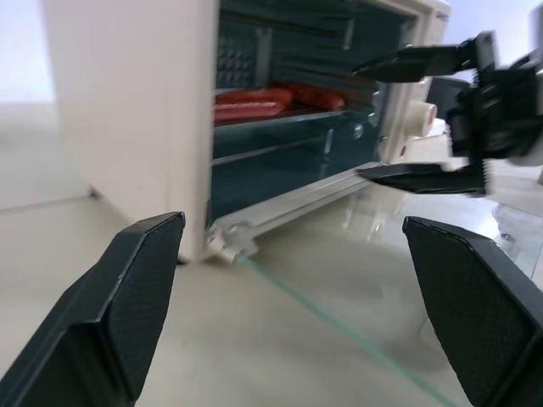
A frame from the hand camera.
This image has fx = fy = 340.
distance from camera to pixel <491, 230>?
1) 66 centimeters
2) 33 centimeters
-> 2)
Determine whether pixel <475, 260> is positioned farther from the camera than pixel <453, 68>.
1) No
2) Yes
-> 1)
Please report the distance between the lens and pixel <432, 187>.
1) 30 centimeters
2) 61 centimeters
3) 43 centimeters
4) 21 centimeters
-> 4)
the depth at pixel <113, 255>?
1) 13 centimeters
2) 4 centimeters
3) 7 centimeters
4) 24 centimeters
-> 3)
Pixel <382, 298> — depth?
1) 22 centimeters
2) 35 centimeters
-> 1)
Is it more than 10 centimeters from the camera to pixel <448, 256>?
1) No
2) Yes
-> 1)
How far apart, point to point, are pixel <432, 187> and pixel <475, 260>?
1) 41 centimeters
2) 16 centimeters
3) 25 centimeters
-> 2)
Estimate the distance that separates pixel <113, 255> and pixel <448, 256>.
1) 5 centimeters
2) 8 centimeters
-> 2)
